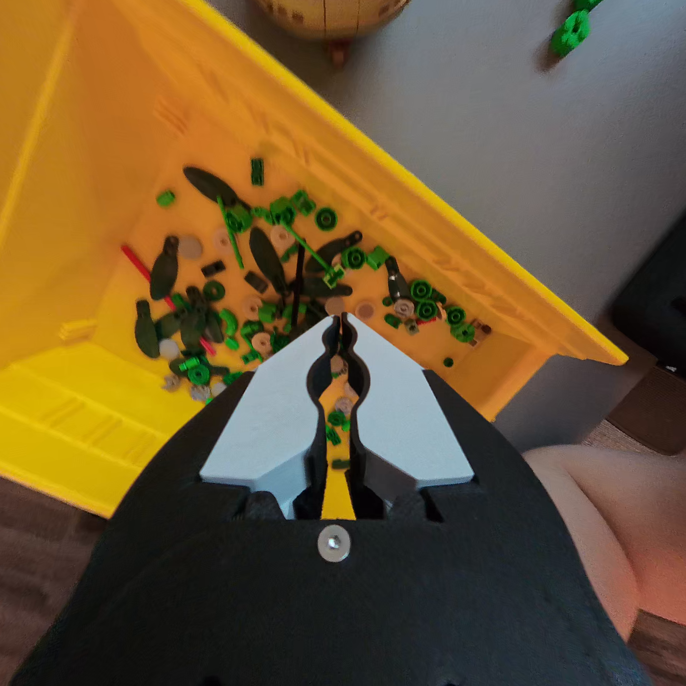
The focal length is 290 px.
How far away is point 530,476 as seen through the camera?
0.212 ft

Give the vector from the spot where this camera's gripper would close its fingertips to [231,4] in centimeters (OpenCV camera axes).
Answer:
(-6.4, -18.3, 1.5)

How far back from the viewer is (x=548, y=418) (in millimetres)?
268

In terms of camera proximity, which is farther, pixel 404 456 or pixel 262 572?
pixel 404 456

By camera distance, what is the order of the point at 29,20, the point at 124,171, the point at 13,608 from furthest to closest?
the point at 13,608, the point at 124,171, the point at 29,20

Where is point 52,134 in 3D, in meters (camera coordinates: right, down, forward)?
(-0.126, -0.090, 0.125)

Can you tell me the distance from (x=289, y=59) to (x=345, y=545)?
0.248m

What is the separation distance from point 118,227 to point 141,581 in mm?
213

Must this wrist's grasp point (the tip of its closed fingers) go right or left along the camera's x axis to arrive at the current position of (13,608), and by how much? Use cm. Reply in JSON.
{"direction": "left", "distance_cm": 146.0}

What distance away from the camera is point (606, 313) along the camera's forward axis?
0.784 ft

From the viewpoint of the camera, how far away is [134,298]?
21.3 cm

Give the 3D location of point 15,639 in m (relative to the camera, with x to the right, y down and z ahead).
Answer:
(-1.513, 1.370, 1.332)

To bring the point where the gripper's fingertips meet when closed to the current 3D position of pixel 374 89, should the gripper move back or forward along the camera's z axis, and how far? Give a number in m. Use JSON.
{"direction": "forward", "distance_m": 0.032}

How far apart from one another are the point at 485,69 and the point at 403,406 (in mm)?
230

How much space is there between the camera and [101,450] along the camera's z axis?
167mm

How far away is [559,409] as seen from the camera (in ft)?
0.871

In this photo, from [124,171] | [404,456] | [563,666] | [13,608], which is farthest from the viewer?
[13,608]

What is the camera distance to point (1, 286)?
144 millimetres

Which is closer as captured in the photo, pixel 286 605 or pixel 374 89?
pixel 286 605

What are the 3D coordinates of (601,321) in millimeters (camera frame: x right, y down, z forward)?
(216, -18, 241)

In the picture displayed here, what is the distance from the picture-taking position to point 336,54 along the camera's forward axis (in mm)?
167

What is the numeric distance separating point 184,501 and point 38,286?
182mm

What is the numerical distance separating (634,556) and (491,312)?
19.2 cm

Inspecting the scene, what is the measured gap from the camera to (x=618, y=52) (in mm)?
184

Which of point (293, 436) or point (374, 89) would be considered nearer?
point (293, 436)

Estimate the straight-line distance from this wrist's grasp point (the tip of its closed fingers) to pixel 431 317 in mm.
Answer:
95

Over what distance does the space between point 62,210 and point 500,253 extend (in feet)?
0.703
